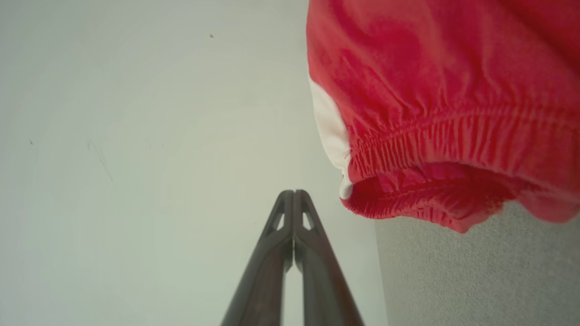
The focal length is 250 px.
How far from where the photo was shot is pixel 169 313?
63.4cm

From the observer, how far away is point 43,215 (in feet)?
1.771

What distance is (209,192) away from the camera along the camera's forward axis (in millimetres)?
547

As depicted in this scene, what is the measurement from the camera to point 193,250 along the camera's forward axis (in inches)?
23.38

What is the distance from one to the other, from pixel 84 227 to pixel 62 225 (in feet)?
0.151

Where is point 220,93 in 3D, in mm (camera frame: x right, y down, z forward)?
(-130, -131, 481)

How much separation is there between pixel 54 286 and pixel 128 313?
18.1cm

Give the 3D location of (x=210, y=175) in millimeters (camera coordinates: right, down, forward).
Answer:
(-165, 28, 535)

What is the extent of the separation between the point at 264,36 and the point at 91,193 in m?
0.476

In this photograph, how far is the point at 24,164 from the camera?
1.648 ft

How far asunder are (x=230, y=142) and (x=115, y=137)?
22.0 centimetres

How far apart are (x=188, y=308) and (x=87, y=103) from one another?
528 mm

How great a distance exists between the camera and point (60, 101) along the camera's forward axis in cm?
46.9

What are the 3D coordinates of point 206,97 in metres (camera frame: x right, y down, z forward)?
(-0.156, -0.123, 0.482)

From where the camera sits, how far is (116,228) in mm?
561

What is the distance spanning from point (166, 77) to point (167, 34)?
0.238ft

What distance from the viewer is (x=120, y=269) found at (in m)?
0.596

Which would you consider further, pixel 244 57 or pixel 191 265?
pixel 191 265

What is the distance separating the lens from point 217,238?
23.11 inches
